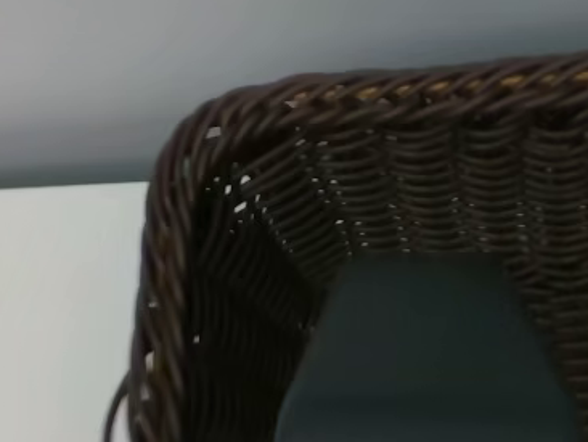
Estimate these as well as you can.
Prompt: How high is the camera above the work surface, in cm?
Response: The camera is at 33.9 cm.

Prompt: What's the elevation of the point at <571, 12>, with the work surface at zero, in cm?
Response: It's 5.3 cm up.

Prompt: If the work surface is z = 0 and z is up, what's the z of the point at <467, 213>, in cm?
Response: It's 4.5 cm up.

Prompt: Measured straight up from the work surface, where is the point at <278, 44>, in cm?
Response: It's 4.3 cm up.

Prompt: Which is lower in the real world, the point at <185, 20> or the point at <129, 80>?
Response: It's the point at <129, 80>.

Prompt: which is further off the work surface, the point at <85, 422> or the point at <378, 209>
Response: The point at <378, 209> is higher.

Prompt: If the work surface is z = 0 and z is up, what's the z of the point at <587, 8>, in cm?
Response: It's 5.4 cm up.

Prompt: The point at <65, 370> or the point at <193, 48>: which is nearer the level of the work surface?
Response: It's the point at <65, 370>.

